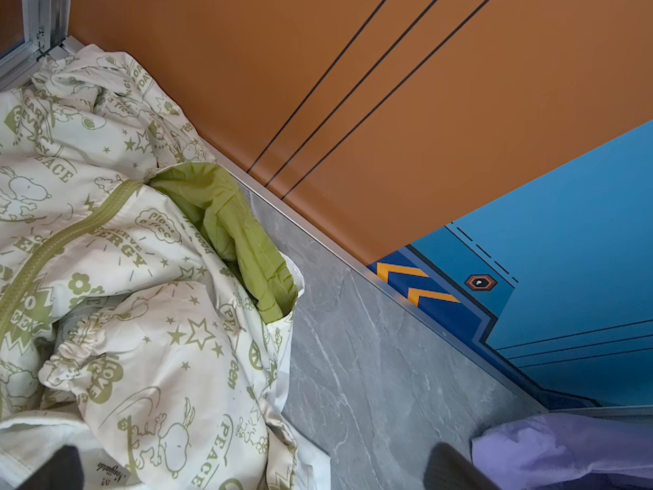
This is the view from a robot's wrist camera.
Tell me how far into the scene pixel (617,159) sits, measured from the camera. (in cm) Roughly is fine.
It's about 47 centimetres away.
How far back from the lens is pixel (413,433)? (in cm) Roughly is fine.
Looks like 58 centimetres.
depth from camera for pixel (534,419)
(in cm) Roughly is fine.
It's about 69 centimetres away.
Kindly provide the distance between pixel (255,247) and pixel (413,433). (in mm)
The distance is about 411 millimetres.
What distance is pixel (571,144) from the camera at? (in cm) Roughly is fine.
Around 46 centimetres.
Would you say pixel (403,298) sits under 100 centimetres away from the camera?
yes
